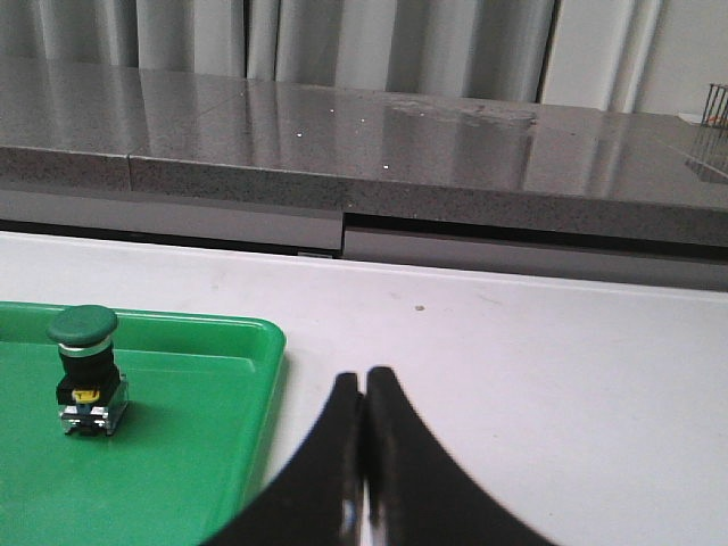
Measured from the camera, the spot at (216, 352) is 43.5 centimeters away.
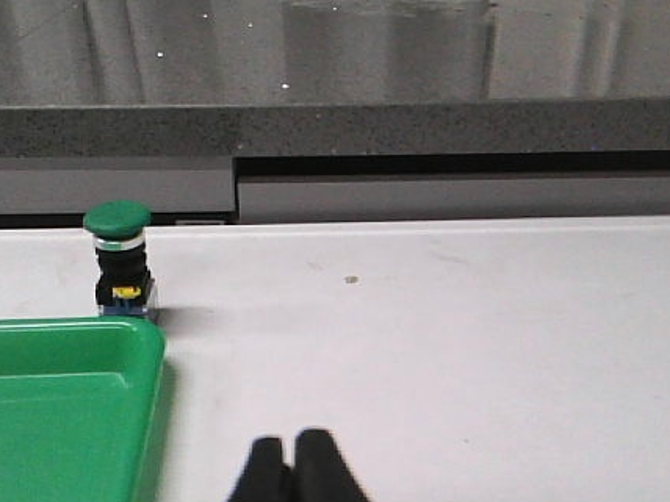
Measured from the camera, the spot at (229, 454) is 36.6 centimeters away.
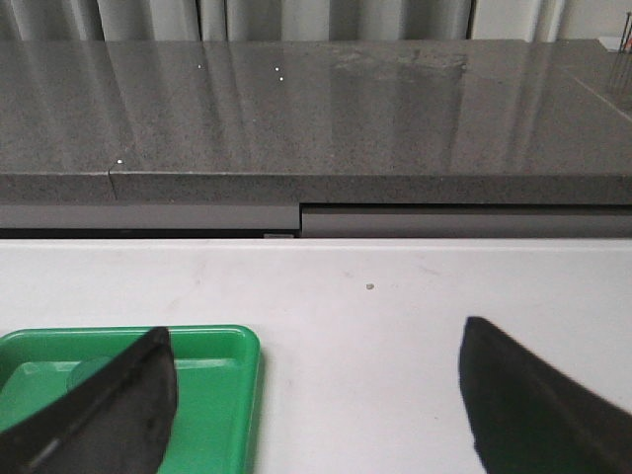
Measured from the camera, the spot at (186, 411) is 41.8 centimeters away.
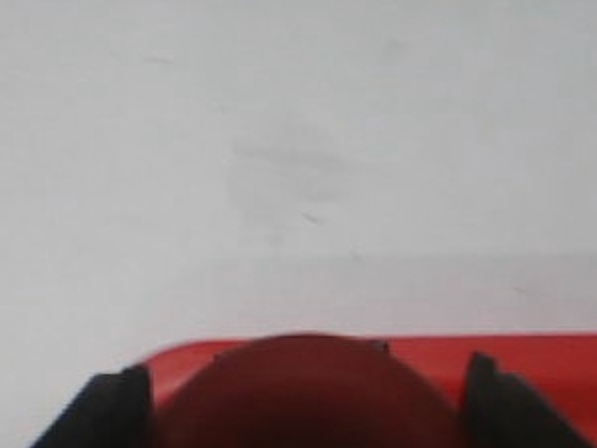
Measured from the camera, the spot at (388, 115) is 33.8 centimeters away.
